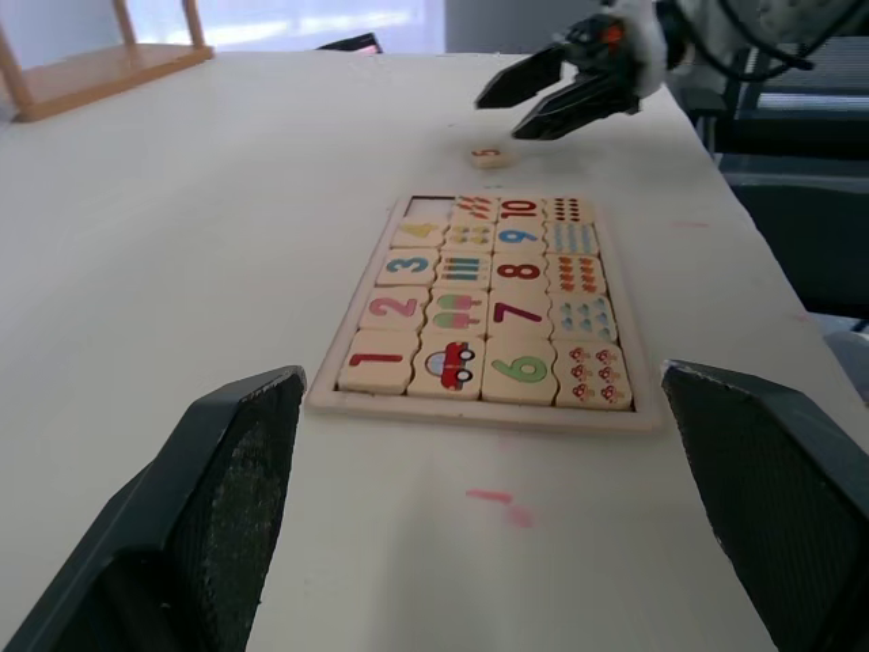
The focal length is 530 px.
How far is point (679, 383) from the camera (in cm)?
9.8
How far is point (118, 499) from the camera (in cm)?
6.0
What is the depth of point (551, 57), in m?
0.398
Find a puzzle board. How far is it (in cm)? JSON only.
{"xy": [490, 318], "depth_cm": 24.1}
